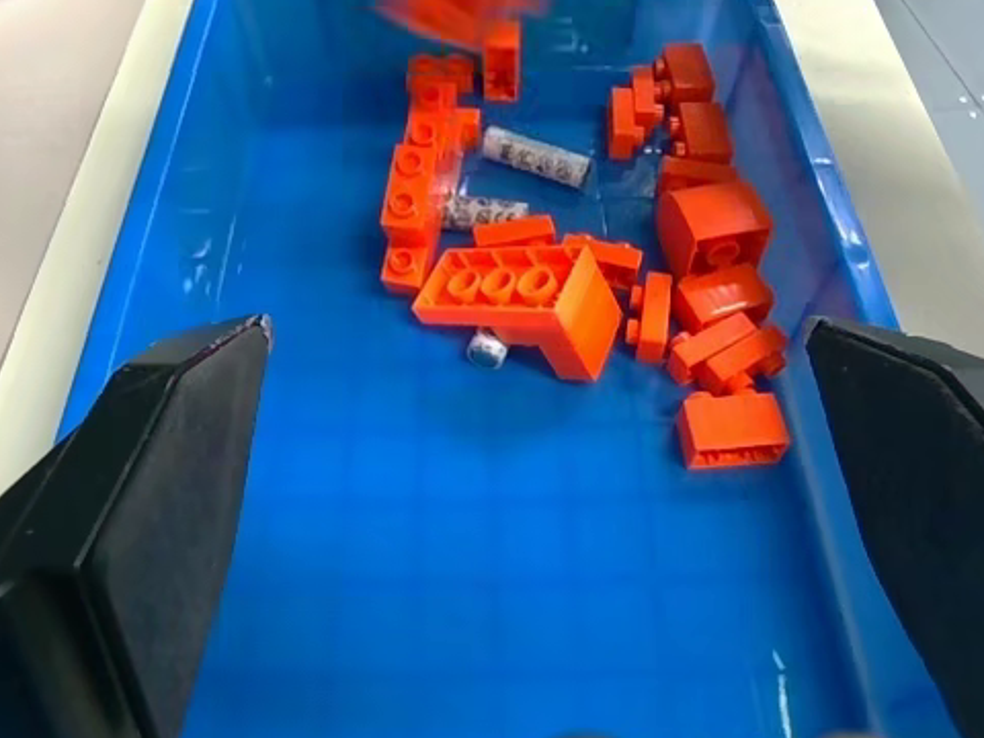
Someone sees this photo reflected in a mirror. Which half, left or right, should they look at to find the chunky orange plastic brick seen at (712,296)?
[A] right
[B] left
B
To centre the chunky orange plastic brick seen at (712,296), which direction would be counterproductive to pan, right or left?
[A] right
[B] left
B
When handing tools across in bottom-to-top image order, which of the bright orange plastic building block seen at (741,429) or the chunky orange plastic brick seen at (712,296) passes over last?
[A] the chunky orange plastic brick
[B] the bright orange plastic building block
A
